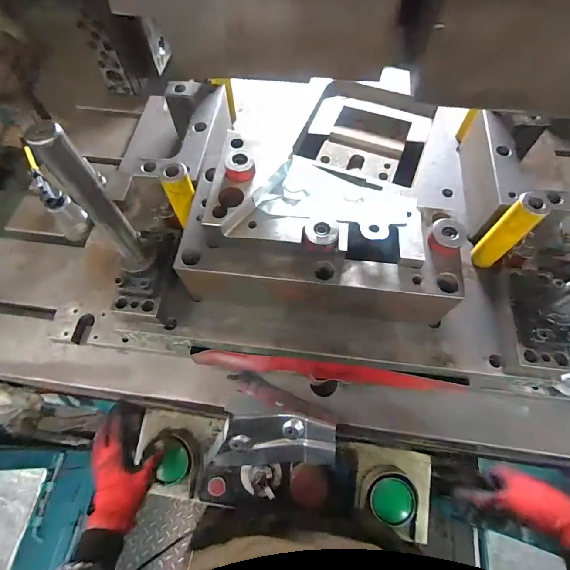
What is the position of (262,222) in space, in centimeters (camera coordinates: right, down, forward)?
(-2.9, -8.1, 45.2)

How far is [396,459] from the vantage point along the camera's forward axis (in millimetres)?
585

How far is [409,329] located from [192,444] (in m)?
0.42

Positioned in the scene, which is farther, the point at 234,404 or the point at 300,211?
the point at 234,404

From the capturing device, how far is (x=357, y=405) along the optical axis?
0.60 m

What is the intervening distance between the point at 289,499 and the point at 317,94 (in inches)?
31.17

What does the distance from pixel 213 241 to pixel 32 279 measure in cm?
53.9

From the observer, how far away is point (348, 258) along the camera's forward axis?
0.47 meters

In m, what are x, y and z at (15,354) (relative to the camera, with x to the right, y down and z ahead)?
(-0.521, 0.134, 0.666)

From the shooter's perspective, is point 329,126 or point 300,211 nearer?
point 300,211

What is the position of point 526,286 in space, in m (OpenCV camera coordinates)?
(0.350, 0.003, 0.500)

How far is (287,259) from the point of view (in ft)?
1.57

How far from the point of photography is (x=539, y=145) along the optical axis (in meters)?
0.85

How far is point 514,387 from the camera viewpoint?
589 millimetres

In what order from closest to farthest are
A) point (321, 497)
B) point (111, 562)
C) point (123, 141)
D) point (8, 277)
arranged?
1. point (111, 562)
2. point (321, 497)
3. point (8, 277)
4. point (123, 141)

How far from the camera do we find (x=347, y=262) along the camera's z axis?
46.4 cm

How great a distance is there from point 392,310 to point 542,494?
28.0 centimetres

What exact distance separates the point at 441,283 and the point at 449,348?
0.13 metres

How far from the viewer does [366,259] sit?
461 mm

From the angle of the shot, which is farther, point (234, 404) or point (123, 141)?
point (123, 141)

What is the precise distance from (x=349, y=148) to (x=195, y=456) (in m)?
0.70

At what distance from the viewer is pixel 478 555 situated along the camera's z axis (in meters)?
0.87

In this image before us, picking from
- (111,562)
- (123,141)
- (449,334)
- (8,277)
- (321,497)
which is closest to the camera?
(111,562)
